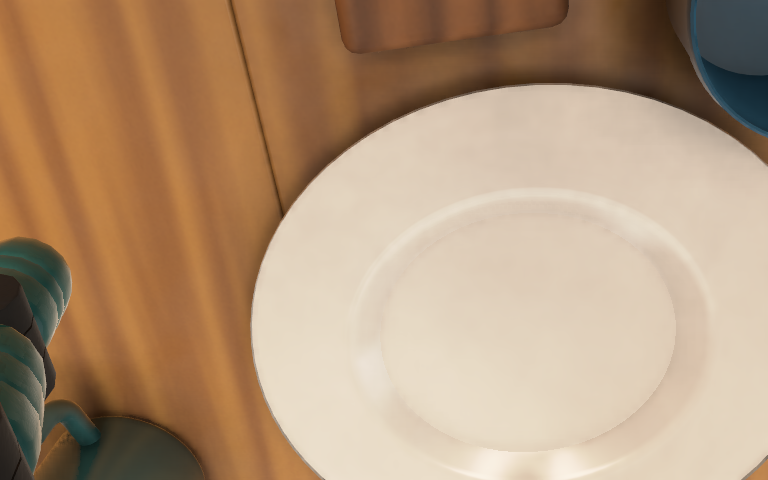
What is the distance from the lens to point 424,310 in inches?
12.73

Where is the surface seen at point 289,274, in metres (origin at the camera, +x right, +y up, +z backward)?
(-0.041, -0.015, -0.306)

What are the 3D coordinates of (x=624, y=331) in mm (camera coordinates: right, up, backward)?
(109, -41, -320)

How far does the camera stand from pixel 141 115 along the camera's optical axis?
29.6 centimetres

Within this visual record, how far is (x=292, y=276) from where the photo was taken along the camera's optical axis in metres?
0.306

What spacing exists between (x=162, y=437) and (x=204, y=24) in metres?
0.214

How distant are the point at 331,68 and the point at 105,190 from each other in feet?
0.386

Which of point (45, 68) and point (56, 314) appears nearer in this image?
point (56, 314)

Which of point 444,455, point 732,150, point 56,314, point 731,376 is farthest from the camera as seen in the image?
point 444,455

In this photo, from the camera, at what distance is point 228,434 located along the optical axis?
37.6cm

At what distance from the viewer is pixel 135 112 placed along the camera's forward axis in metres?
0.296

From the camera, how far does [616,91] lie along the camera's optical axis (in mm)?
257

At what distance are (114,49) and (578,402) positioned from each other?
0.854 feet

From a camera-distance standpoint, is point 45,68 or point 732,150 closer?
point 732,150

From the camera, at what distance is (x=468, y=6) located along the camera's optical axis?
24.0cm

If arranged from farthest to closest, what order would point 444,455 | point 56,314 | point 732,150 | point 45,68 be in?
point 444,455
point 45,68
point 732,150
point 56,314

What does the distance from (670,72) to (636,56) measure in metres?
0.015

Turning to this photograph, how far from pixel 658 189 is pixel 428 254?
9.7cm

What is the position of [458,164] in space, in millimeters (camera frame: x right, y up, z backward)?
(29, 30, -277)

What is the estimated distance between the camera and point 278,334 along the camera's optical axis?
12.65 inches

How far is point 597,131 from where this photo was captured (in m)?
0.266

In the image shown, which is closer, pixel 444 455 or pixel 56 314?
pixel 56 314

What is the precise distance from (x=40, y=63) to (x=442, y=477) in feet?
0.869
